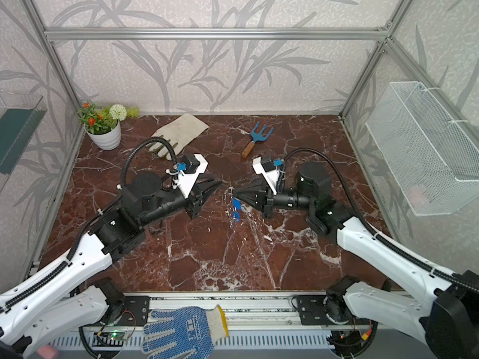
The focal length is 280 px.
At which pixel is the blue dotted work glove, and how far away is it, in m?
(198, 325), 0.725 m
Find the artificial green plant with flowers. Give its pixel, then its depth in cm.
(101, 118), 99.7 cm
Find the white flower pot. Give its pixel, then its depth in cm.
(109, 140), 105.9 cm
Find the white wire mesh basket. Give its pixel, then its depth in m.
(440, 168), 0.640 m
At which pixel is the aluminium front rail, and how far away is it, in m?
(257, 323), 0.741 m
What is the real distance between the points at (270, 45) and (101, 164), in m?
0.791
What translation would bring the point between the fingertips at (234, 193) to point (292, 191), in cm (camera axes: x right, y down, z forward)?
13.3, -1.6, -5.3
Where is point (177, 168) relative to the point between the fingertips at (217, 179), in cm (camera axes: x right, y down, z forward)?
-8.4, -3.9, -12.0
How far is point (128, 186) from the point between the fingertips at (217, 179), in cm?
23.0
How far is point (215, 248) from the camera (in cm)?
86.6
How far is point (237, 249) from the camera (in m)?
0.863
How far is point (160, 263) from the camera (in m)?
0.836
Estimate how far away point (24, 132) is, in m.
0.693
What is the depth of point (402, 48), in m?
0.932
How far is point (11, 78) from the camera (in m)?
0.842
